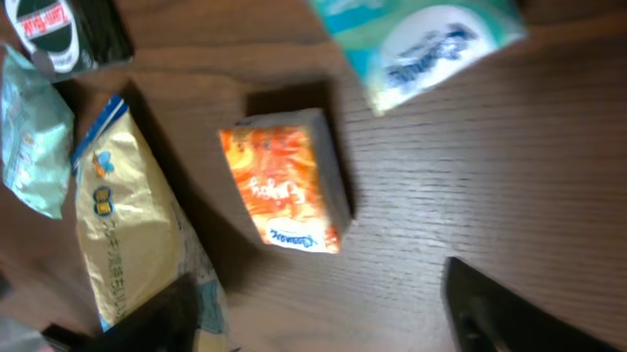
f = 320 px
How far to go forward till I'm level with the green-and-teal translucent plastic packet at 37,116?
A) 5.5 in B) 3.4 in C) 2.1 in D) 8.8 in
A

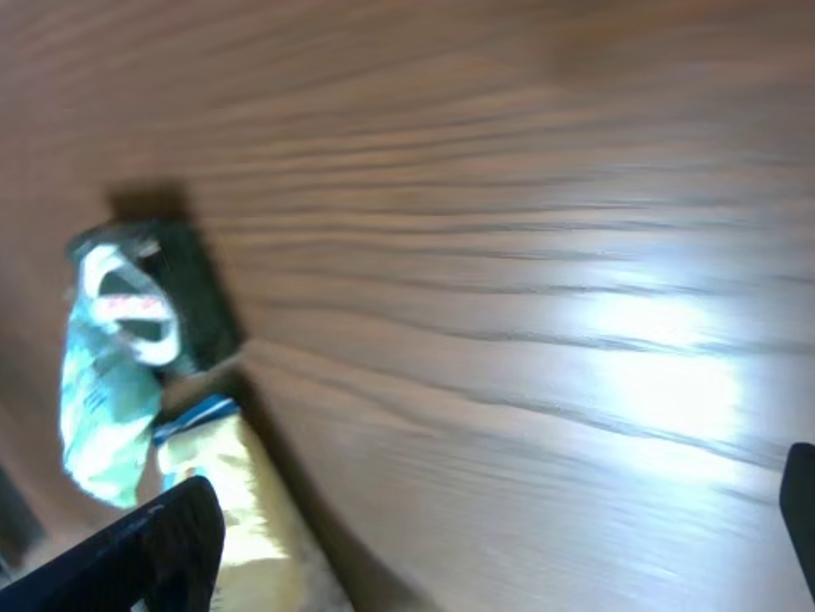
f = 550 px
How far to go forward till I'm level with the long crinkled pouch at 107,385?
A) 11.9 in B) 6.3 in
B

